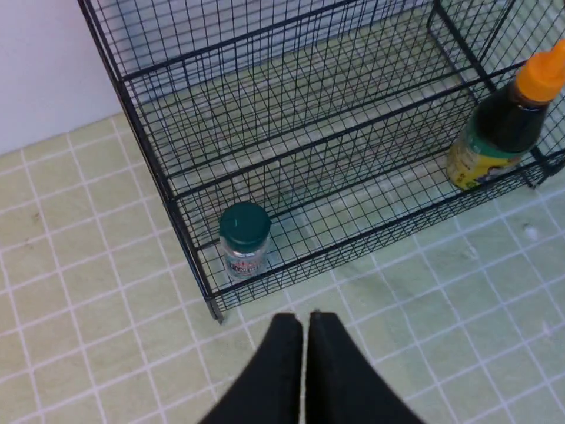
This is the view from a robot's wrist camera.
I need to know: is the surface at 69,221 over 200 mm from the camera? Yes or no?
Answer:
yes
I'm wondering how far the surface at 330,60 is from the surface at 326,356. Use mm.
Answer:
~567 mm
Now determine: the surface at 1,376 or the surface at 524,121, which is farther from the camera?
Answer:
the surface at 1,376
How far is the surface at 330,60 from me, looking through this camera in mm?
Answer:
~620 mm
